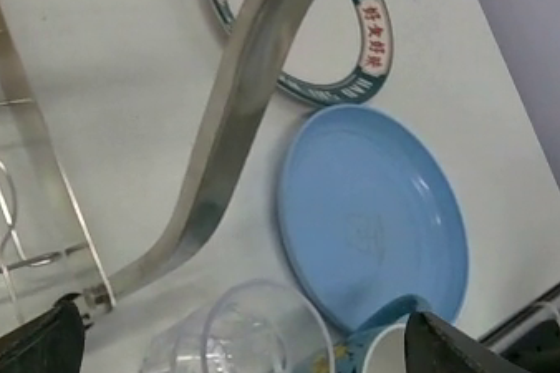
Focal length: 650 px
The fingertips would draw level with the blue plate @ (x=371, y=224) after a forward move of 270mm.
The horizontal offset in the image from the tool tip to the blue plate is 87mm to the right.
